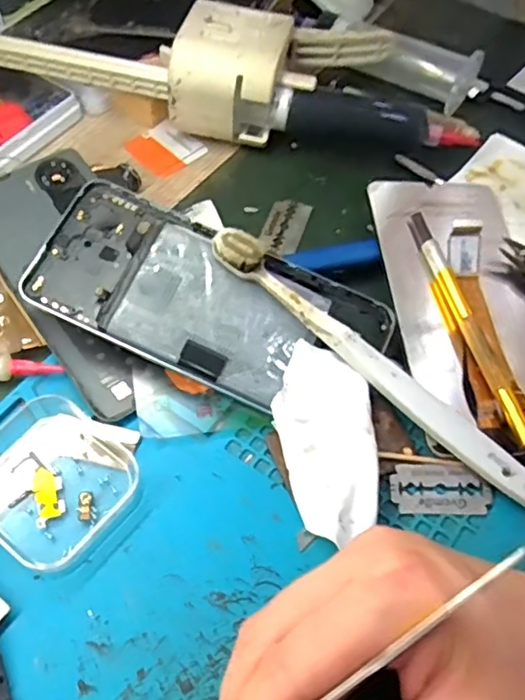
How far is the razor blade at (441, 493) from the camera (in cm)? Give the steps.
Opposite edges: (389, 491), (492, 491)
True size ≈ 4.5 cm
Size in pixels = 492 - 389 = 103 px
Focal length ≈ 610 px
Depth = focal length · true size / size in pixels = 610 · 4.5 / 103 = 26.7 cm
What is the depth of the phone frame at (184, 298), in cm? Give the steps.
Opposite edges: (68, 208), (383, 353)
True size ≈ 16.6 cm
Size in pixels = √((383 - 68)² + (353 - 208)²) = 347 px
Depth = focal length · true size / size in pixels = 610 · 16.6 / 347 = 29.2 cm
